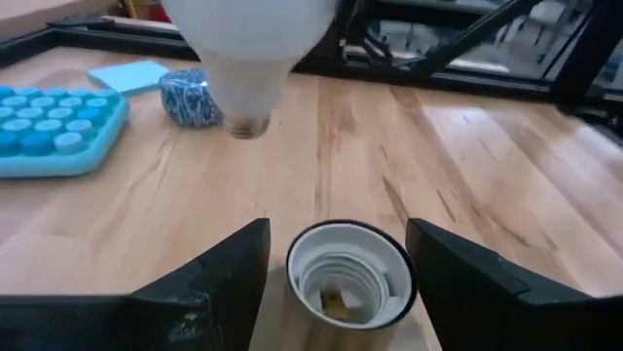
Determine whether the gripper is lined up with the small blue tape roll @ (191, 108) to a tolerance of 5 cm. Answer: no
Where along the depth axis is the small blue tape roll @ (191, 108), counting from the camera? Roughly is fine. Answer: ~27 cm
